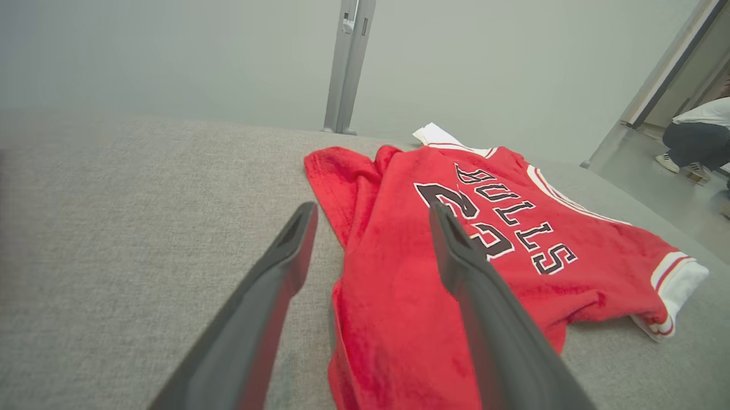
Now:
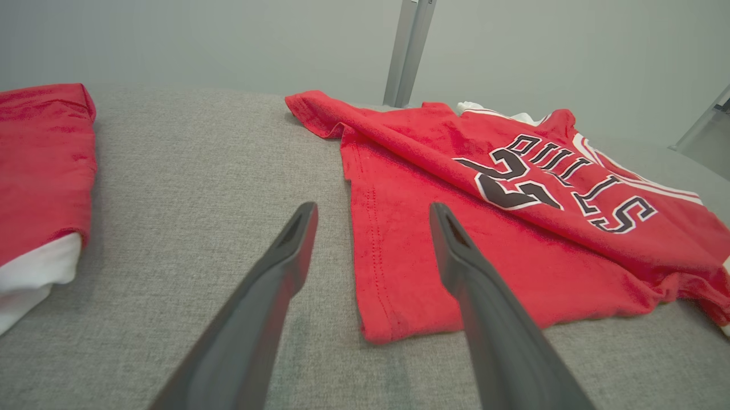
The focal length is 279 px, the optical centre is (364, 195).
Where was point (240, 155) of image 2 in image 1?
[155, 184]
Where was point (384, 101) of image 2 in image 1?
[325, 125]
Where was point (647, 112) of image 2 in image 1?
[561, 132]
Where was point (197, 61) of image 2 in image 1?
[128, 83]
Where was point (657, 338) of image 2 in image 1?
hidden
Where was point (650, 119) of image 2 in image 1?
[564, 138]
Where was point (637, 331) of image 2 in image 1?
hidden
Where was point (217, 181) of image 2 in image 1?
[126, 211]
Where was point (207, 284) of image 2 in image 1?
[105, 316]
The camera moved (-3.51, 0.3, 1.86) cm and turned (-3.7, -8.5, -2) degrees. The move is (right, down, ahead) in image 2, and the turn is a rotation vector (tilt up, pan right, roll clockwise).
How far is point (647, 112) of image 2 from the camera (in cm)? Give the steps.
Same point in image 1: (561, 132)
Lens distortion: too large to triangulate
Estimated depth ≈ 82.0 cm
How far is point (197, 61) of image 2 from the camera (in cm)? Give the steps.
Same point in image 1: (128, 83)
Lens distortion: too large to triangulate
Estimated depth ≈ 59.0 cm
